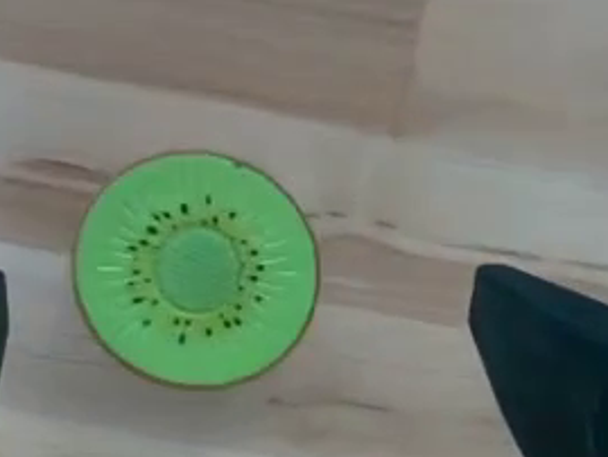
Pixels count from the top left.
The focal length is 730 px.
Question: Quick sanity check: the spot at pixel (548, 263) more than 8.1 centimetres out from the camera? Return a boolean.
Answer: true

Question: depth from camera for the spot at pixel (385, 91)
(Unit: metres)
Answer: approx. 0.178 metres

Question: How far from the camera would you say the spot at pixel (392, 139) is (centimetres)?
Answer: approx. 18.2 centimetres

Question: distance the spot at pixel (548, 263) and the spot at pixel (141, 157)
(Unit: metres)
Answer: approx. 0.105 metres

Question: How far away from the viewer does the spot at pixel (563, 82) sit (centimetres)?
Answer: approx. 18.6 centimetres

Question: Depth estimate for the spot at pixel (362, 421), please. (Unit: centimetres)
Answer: approx. 20.0 centimetres

